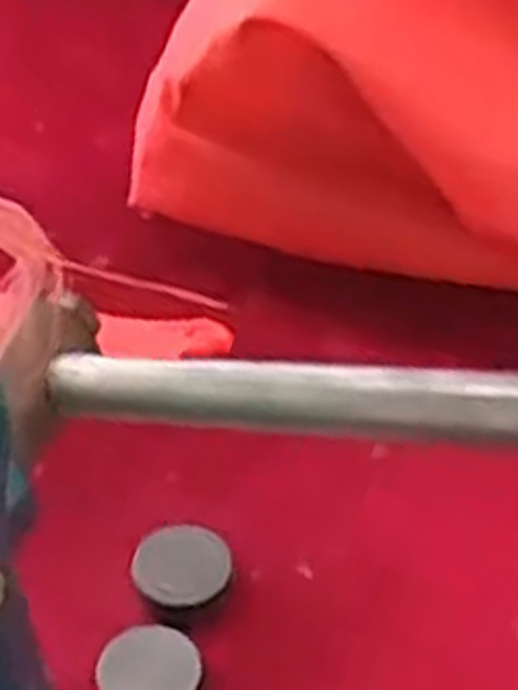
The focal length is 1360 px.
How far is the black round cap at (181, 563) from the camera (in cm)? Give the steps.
Edges: (130, 568), (233, 568)
Actual size ≈ 3.5 cm
Size in the image = 233 − 130 = 103 px
Distance = focal length × actual size ÷ size in the image = 1360 × 3.5 ÷ 103 = 46.2 cm
